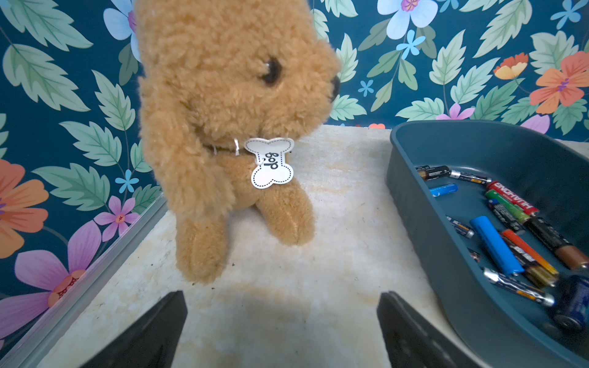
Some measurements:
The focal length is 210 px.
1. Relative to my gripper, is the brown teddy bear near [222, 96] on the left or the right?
left
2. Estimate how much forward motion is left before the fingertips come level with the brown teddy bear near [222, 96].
roughly 74 mm
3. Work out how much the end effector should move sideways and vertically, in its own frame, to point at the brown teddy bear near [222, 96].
left 40 mm / up 76 mm
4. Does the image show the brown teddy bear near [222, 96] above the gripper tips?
yes
